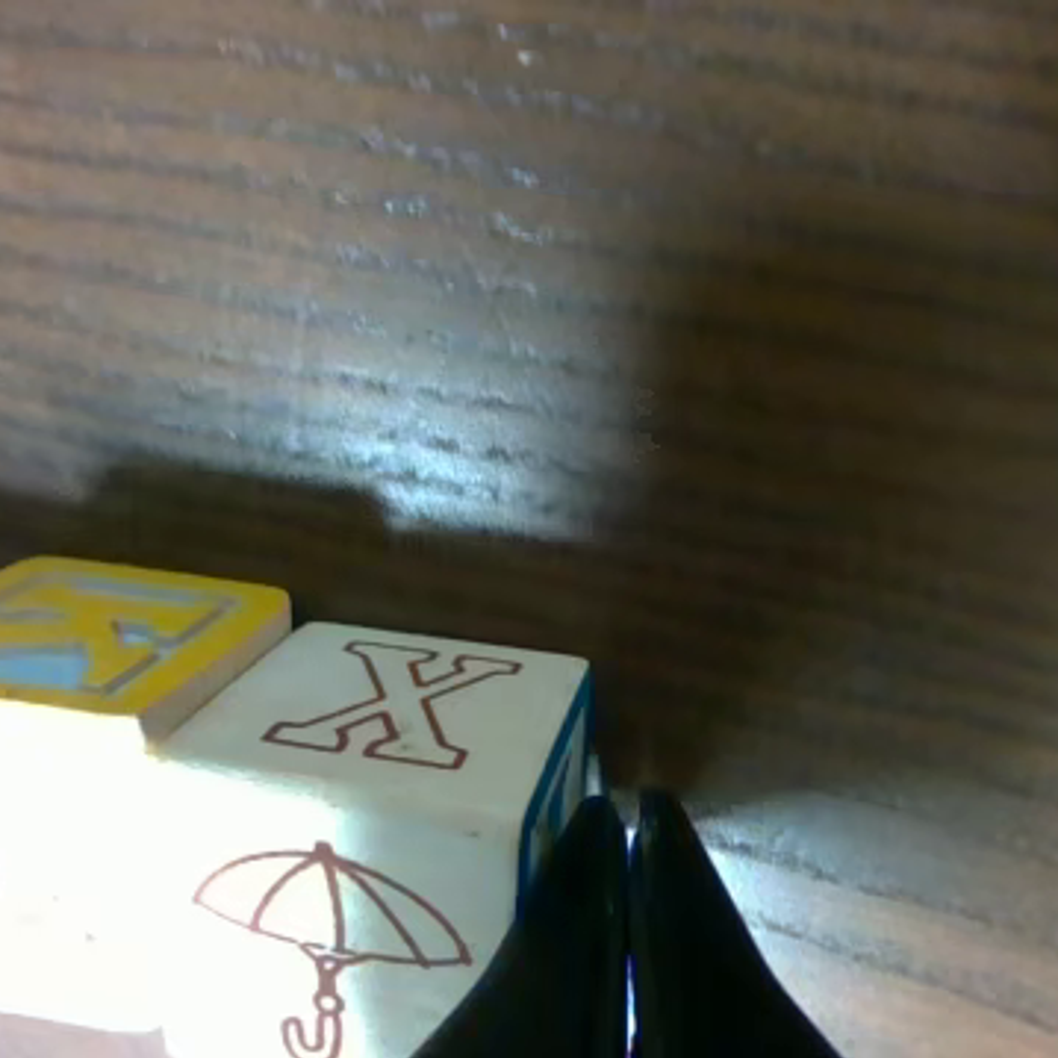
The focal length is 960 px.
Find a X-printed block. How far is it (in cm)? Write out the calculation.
Position in the image: (372, 779)
Endpoints: (163, 828), (528, 877)
Size in pixels = √((528 − 163)² + (877 − 828)²) = 368 px
Real size ≈ 3.0 cm
Distance = focal length × real size / size in pixels = 960 × 3.0 / 368 = 7.8 cm
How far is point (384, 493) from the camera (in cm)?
9.5
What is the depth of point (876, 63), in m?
0.08
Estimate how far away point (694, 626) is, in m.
0.10
